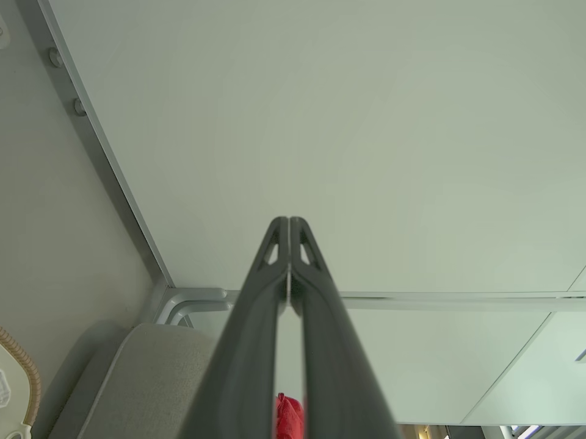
Query: Which lies at a shorter distance from the camera: the spot at (361,320) or the spot at (440,370)?
Result: the spot at (361,320)
Query: Checking: how far is the spot at (361,320) from the spot at (248,177) in centimetres?
Result: 57.0 centimeters
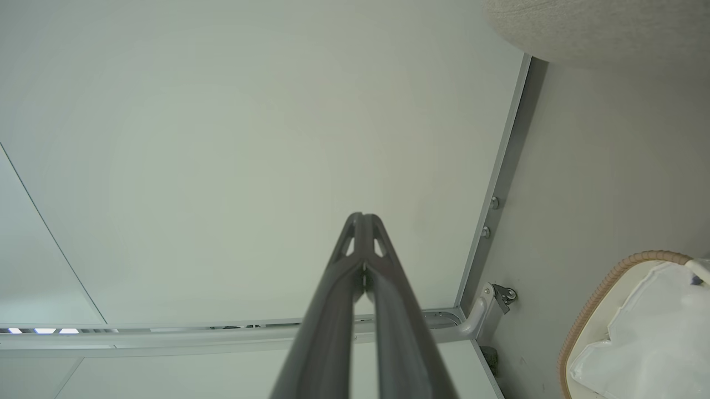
Query: Which lies at a shorter distance from the camera: the spot at (529,208) or the spot at (645,138)?
Result: the spot at (645,138)
Query: Checking: how far is the spot at (645,140) from the spot at (496,230) in centimetres?
Result: 45.8 centimeters
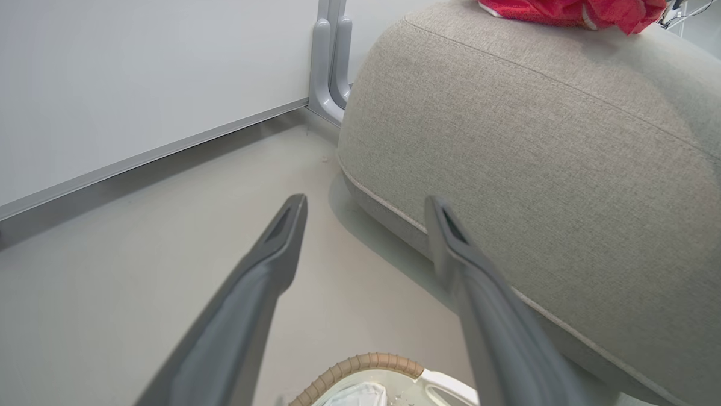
Query: Which lies at a shorter distance from the camera: the spot at (550,306) or the spot at (349,88)?
Result: the spot at (550,306)
Query: Checking: how far is the spot at (550,306) from the spot at (241,159) in centimetres?
Result: 54.5 centimeters
